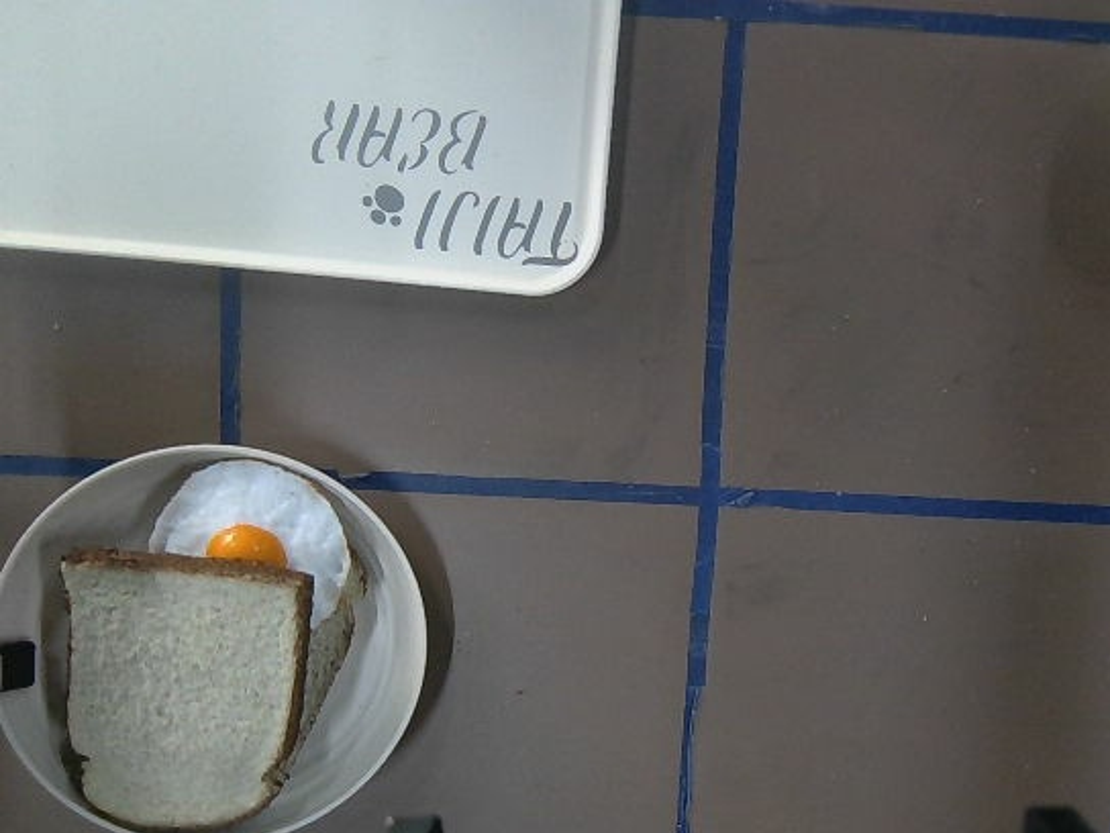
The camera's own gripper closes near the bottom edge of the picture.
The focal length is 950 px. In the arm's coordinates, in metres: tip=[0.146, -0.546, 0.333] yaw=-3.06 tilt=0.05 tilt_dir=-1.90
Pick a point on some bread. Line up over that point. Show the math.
Bread: pixel (188, 648)
Going straight down, the gripper lands at: (669, 560)
Offset right in the image ≈ -0.234 m
Offset up in the image ≈ -0.030 m
Image right, in the arm's axes = (cos(yaw), sin(yaw)) = (cos(-3.06), sin(-3.06)) = (-0.997, -0.082)
Image up, in the arm's axes = (-sin(yaw), cos(yaw)) = (0.082, -0.997)
Move = offset right × image right + offset up × image up = -0.234 × (-0.997, -0.082) + (-0.030) × (0.082, -0.997) = (0.231, 0.049) m
New position = tip + move = (0.146, -0.546) + (0.231, 0.049) = (0.377, -0.497) m
Length of the move = √(0.231² + 0.049²) = 0.236 m
Already lined up (within 0.02 m)? 0.236 ≥ 0.02, so no
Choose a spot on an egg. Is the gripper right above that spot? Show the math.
Egg: pixel (237, 509)
Going straight down, the gripper lands at: (669, 560)
Offset right in the image ≈ -0.211 m
Offset up in the image ≈ 0.035 m
Image right, in the arm's axes = (cos(yaw), sin(yaw)) = (cos(-3.06), sin(-3.06)) = (-0.997, -0.082)
Image up, in the arm's axes = (-sin(yaw), cos(yaw)) = (0.082, -0.997)
Move = offset right × image right + offset up × image up = -0.211 × (-0.997, -0.082) + 0.035 × (0.082, -0.997) = (0.213, -0.018) m
New position = tip + move = (0.146, -0.546) + (0.213, -0.018) = (0.359, -0.564) m
Length of the move = √(0.213² + (-0.018)²) = 0.214 m
Lined up (within 0.02 m)? 0.214 ≥ 0.02, so no
